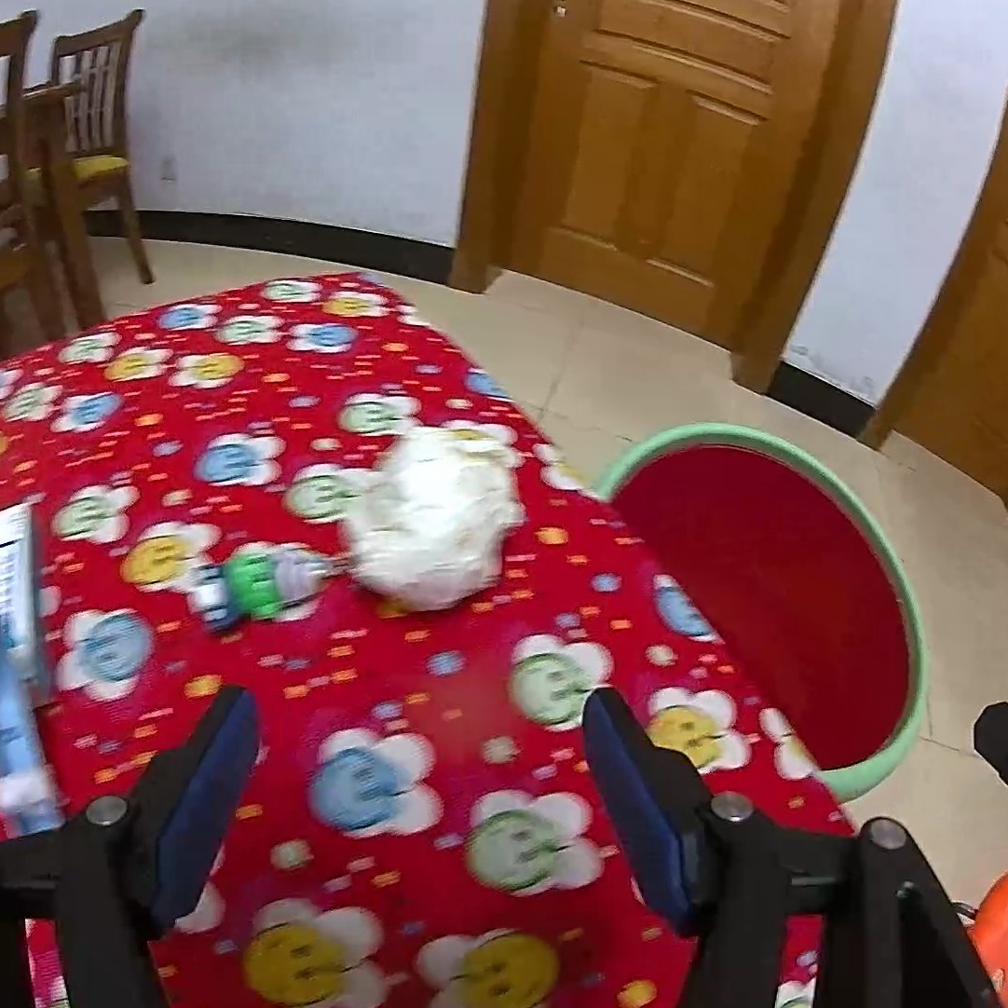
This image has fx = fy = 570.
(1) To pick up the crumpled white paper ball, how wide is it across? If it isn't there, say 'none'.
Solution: 65 mm
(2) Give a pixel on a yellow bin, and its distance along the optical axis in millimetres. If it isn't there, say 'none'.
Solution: none
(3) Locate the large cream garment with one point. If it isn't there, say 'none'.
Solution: none
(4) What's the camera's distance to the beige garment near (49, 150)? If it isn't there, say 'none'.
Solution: none
